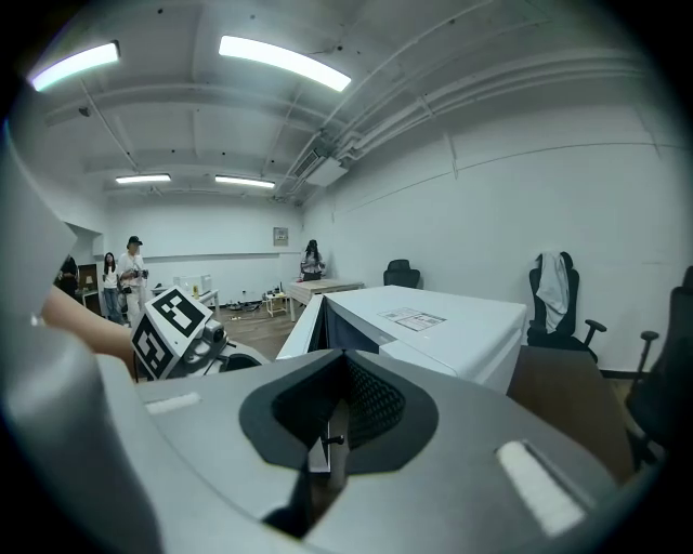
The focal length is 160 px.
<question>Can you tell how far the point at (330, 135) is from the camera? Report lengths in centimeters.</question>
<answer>225.9 cm</answer>
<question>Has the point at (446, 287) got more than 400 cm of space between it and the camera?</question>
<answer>no</answer>
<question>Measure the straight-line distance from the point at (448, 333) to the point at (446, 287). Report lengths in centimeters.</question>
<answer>188.6 cm</answer>
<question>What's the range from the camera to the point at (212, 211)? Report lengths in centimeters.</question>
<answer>337.4 cm</answer>
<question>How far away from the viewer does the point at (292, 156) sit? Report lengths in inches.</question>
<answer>113.3 in</answer>
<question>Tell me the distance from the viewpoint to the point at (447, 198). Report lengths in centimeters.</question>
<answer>163.9 cm</answer>
